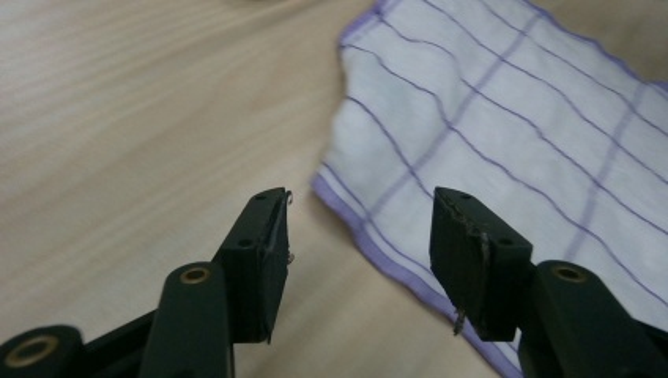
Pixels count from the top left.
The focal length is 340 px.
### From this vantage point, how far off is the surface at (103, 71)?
160 mm

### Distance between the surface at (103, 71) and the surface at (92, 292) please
104 mm

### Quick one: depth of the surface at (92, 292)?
116 mm

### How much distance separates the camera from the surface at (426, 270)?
148 mm

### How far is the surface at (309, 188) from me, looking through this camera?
154 mm

